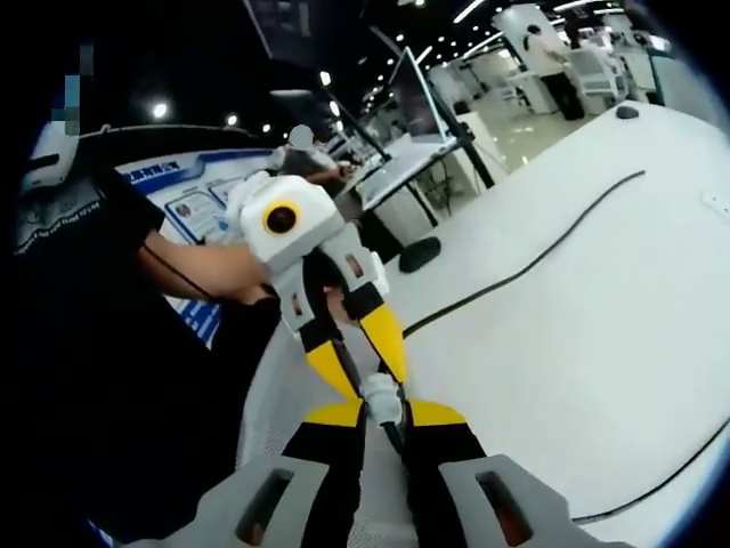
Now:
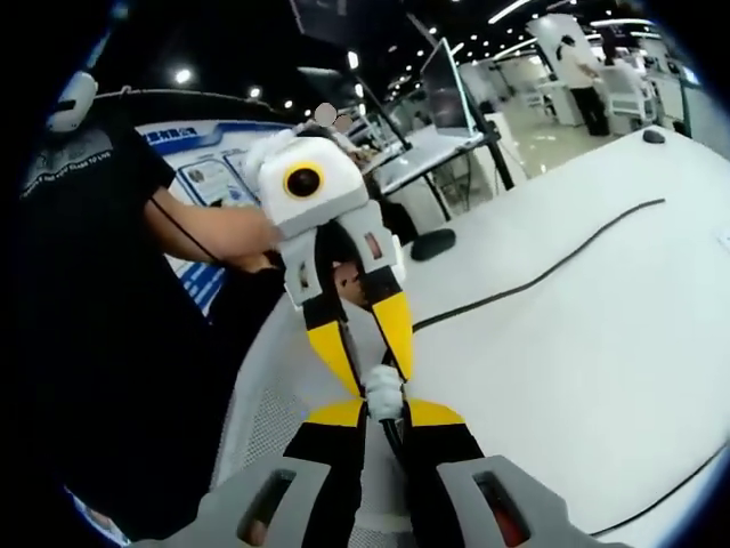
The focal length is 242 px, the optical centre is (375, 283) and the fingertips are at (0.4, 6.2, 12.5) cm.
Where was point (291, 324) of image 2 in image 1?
[291, 349]
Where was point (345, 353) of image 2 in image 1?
[343, 370]
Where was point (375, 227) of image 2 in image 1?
[355, 248]
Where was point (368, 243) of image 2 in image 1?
[350, 264]
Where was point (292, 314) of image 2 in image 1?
[291, 340]
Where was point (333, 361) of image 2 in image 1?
[333, 379]
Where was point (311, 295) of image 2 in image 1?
[306, 321]
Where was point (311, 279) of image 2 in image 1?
[304, 306]
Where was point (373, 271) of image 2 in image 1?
[357, 288]
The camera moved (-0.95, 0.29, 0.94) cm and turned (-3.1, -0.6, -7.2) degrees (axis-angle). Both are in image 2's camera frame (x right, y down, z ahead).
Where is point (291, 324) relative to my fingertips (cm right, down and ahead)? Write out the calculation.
Match in image 1: (291, 349)
Lens distortion: small
Corrected for the turn = (291, 349) rotated by (3.1, 0.6, 7.2) degrees = (288, 324)
Shift in x = 288 - 291 = -3 px, too small to triangulate
Depth ≈ 29.2 cm
Right of the camera ≈ -10.7 cm
Down from the camera ≈ 5.2 cm
Offset = (right, down, depth) - fingertips = (-10.7, 5.2, 29.2) - (0.4, 6.2, 12.5) = (-11.1, -1.0, 16.7) cm
Is that point where the fingertips would close? no
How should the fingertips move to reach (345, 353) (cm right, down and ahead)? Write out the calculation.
Match in image 1: (343, 370)
Lens distortion: small
Corrected for the turn = (343, 370) rotated by (3.1, 0.6, 7.2) degrees = (336, 351)
Shift in x = 336 - 345 = -9 px, too small to triangulate
Depth ≈ 14.4 cm
Right of the camera ≈ -1.9 cm
Down from the camera ≈ 4.3 cm
Offset = (right, down, depth) - fingertips = (-1.9, 4.3, 14.4) - (0.4, 6.2, 12.5) = (-2.3, -1.9, 1.9) cm
Is that point where the fingertips would close? no
